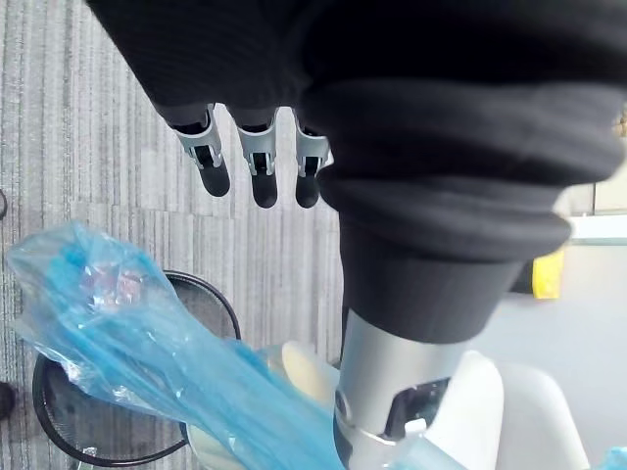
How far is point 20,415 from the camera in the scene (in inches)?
17.14

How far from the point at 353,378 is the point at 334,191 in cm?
5.3

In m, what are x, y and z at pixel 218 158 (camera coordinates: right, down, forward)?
(-0.054, -0.046, 0.156)

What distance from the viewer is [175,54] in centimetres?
6.5

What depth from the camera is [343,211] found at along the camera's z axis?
0.211 feet

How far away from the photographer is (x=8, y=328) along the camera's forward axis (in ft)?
1.403

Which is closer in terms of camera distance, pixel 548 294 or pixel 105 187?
pixel 105 187

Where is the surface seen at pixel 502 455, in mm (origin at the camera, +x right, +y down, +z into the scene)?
(532, 622, 880)

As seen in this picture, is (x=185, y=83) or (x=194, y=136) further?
(x=194, y=136)

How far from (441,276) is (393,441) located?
62mm

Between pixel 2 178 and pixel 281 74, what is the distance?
22.46 inches

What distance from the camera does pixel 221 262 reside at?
0.651 metres

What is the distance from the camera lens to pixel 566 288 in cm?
131.3

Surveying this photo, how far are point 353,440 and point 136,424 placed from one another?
634 mm

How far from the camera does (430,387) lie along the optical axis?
0.080 meters

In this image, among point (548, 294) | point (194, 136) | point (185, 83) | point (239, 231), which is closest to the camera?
point (185, 83)

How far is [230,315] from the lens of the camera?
25.96 inches
